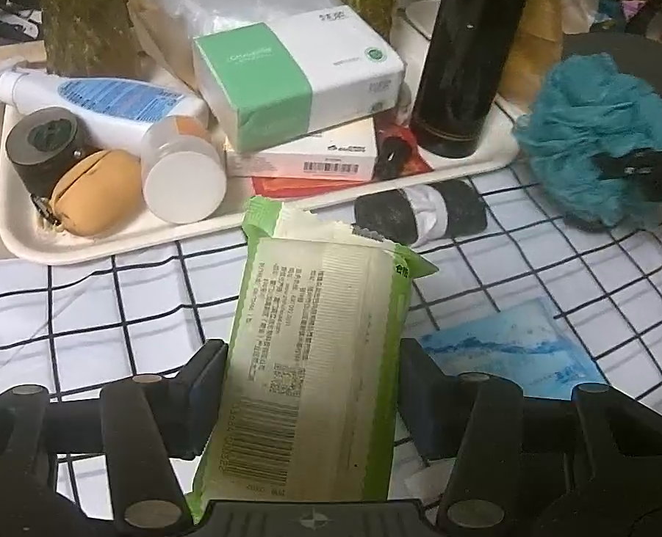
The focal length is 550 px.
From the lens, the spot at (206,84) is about 366 mm away.
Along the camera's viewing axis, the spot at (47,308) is 307 mm out.
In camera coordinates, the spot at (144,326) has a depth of 313 mm.
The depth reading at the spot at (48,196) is 346 mm.
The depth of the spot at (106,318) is 311 mm.
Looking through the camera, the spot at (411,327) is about 337 mm away.
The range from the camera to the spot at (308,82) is 347 mm.
